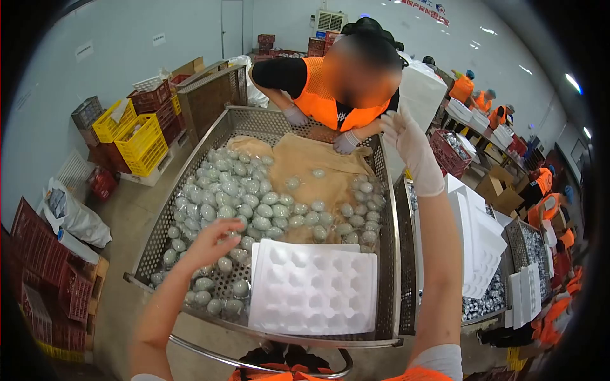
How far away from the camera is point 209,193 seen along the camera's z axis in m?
0.62

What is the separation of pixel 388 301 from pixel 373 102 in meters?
0.71

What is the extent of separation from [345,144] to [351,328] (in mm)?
737

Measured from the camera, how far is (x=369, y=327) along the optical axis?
0.46 m

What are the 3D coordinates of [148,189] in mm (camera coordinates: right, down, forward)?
(-1683, -82, 1700)

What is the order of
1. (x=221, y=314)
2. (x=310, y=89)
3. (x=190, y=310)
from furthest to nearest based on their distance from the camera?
(x=310, y=89) → (x=221, y=314) → (x=190, y=310)

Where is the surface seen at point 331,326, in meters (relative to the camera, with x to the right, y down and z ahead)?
(0.090, 0.368, 0.459)

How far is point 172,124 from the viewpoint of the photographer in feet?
6.28

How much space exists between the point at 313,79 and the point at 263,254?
1.914 feet

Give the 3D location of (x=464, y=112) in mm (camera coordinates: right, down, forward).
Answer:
(2525, -1282, 1962)

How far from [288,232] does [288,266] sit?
19.5cm

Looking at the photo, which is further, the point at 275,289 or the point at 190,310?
the point at 275,289

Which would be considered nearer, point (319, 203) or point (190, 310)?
point (190, 310)

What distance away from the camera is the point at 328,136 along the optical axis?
964 mm

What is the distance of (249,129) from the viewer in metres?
1.01

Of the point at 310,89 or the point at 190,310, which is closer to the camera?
the point at 190,310

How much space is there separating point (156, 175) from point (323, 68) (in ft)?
6.72

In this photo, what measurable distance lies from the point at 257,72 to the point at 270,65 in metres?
0.07

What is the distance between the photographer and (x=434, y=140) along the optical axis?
1669 millimetres

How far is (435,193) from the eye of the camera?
0.28 m

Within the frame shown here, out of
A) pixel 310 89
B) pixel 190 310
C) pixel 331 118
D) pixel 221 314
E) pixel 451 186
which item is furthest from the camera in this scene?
pixel 451 186

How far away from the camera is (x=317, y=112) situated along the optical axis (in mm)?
739

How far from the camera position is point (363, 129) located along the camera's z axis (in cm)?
77.9
